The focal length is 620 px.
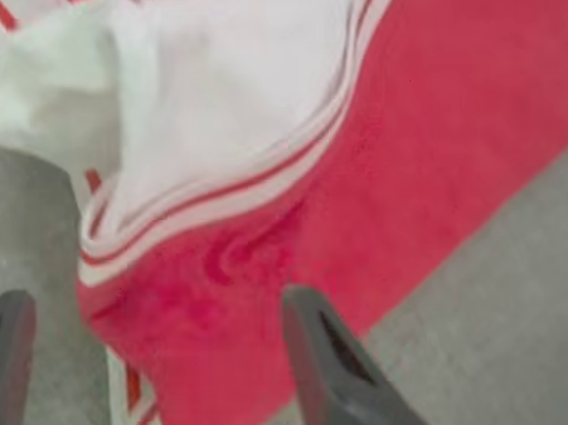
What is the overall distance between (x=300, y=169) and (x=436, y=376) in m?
0.08

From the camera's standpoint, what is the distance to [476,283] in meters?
0.22

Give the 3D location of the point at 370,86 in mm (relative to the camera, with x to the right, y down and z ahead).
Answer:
(27, -40, 206)

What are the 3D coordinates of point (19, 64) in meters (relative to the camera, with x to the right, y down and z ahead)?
(-0.066, -0.038, 0.147)

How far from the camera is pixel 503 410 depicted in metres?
0.21

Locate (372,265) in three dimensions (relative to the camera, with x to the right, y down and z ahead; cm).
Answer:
(2.6, 1.6, 19.5)

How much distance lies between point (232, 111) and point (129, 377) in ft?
0.25

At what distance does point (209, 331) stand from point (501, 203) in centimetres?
12.0

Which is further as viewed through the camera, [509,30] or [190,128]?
[509,30]

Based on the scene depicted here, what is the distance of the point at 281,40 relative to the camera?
0.587 ft

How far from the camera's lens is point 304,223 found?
184 millimetres

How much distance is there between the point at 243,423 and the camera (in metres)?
0.17

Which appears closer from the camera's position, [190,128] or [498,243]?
[190,128]

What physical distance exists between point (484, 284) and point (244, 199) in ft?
0.32

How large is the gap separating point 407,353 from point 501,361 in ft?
0.12

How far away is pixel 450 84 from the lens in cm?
22.3

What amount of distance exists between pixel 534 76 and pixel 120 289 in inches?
6.65

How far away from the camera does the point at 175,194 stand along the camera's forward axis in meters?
0.15

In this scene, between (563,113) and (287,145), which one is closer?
(287,145)

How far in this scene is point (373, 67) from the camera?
20.7cm

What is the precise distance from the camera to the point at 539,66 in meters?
0.24
